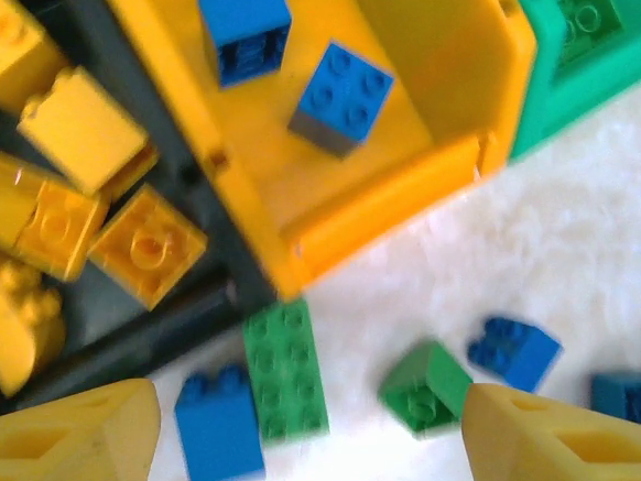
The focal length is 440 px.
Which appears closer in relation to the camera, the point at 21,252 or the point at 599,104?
the point at 21,252

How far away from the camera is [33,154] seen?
192 mm

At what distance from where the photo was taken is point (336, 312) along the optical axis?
220mm

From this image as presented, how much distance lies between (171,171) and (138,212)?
0.133 feet

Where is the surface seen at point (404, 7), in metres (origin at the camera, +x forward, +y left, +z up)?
(0.190, -0.037, 0.102)

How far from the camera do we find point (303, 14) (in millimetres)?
214

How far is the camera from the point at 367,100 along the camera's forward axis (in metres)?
0.177

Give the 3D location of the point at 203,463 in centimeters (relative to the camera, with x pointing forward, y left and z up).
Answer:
(17.7, 4.9, -9.3)

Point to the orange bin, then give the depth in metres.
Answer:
(381, 203), 0.178 metres

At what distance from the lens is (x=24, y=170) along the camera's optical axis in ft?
0.554

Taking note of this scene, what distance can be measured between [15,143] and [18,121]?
0.010 meters

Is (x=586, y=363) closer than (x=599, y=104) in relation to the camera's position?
No

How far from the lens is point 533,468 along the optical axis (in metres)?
0.068

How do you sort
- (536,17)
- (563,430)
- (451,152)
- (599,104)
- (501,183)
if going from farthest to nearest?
(501,183), (599,104), (451,152), (536,17), (563,430)

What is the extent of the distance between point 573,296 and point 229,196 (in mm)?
209

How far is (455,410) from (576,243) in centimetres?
12.2

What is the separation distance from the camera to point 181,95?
0.130m

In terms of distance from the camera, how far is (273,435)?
193mm
